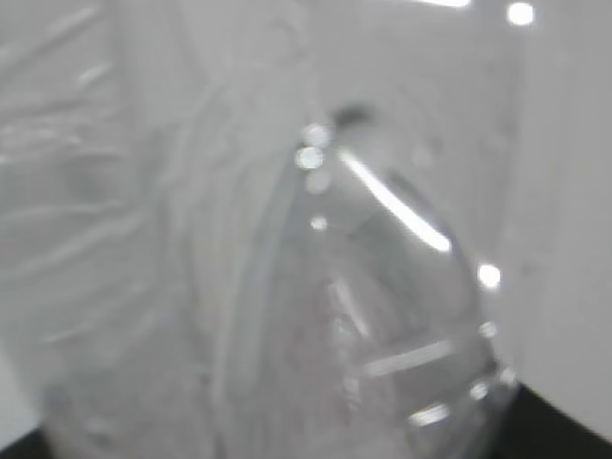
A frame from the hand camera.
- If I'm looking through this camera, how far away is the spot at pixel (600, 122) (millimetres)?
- 350 mm
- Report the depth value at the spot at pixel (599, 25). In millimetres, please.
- 360 mm
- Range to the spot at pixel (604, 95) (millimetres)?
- 352 mm
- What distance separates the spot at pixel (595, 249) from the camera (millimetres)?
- 339 mm
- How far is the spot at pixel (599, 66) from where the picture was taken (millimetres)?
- 356 mm
